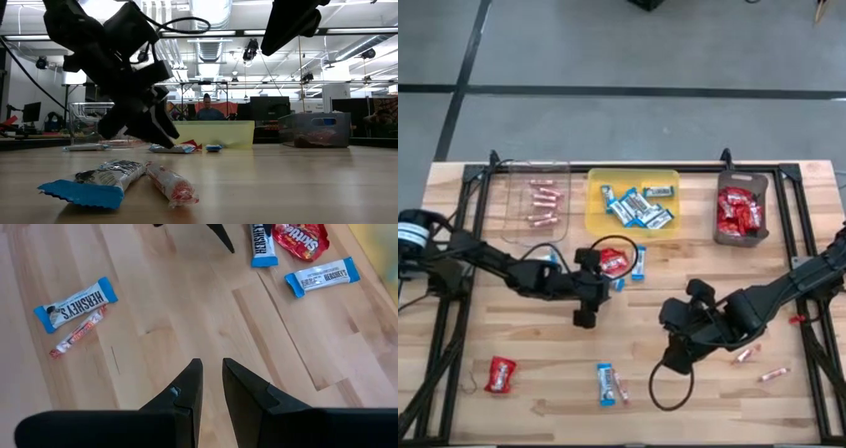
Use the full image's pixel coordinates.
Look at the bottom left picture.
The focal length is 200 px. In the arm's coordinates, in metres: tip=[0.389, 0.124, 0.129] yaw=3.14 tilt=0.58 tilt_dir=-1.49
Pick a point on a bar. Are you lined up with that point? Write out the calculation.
Bar: pixel (74, 305)
Going straight down, the gripper lands at: (212, 375)
Gap right in the picture ≈ -0.165 m
Gap up in the picture ≈ 0.082 m
Picture right, in the arm's axes = (cos(yaw), sin(yaw)) = (cos(3.14), sin(3.14)) = (-1.000, 0.002)
Picture up, in the arm's axes = (-sin(yaw), cos(yaw)) = (-0.002, -1.000)
Move = gap right * picture right + gap up * picture up = -0.165 * (-1.000, 0.002) + 0.082 * (-0.002, -1.000) = (0.165, -0.082) m
New position = tip + move = (0.389, 0.124) + (0.165, -0.082) = (0.554, 0.042) m
Distance to move = sqrt(0.165^2 + (-0.082)^2) = 0.184 m
Lined up (within 0.02 m)? 0.184 >= 0.02, so no
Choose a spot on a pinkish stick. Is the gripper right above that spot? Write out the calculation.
Pinkish stick: pixel (78, 335)
Going straight down, the gripper lands at: (212, 375)
Gap right in the picture ≈ -0.158 m
Gap up in the picture ≈ 0.046 m
Picture right, in the arm's axes = (cos(yaw), sin(yaw)) = (cos(3.14), sin(3.14)) = (-1.000, 0.002)
Picture up, in the arm's axes = (-sin(yaw), cos(yaw)) = (-0.002, -1.000)
Move = gap right * picture right + gap up * picture up = -0.158 * (-1.000, 0.002) + 0.046 * (-0.002, -1.000) = (0.158, -0.046) m
New position = tip + move = (0.389, 0.124) + (0.158, -0.046) = (0.547, 0.078) m
Distance to move = sqrt(0.158^2 + (-0.046)^2) = 0.165 m
Lined up (within 0.02 m)? 0.165 >= 0.02, so no
